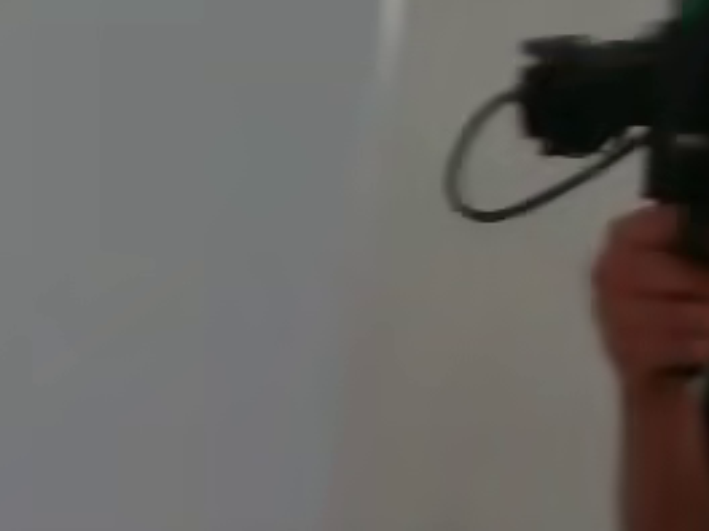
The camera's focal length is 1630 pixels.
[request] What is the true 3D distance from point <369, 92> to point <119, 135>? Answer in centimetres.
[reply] approx. 12.3 centimetres
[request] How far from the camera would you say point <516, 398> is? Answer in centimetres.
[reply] approx. 158.3 centimetres
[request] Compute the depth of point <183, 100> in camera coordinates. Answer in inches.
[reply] approx. 31.2 inches
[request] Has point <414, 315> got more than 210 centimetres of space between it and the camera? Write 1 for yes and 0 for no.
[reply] 0
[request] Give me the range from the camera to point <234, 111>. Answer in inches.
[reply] approx. 31.1 inches
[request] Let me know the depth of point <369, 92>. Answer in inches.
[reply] approx. 31.2 inches
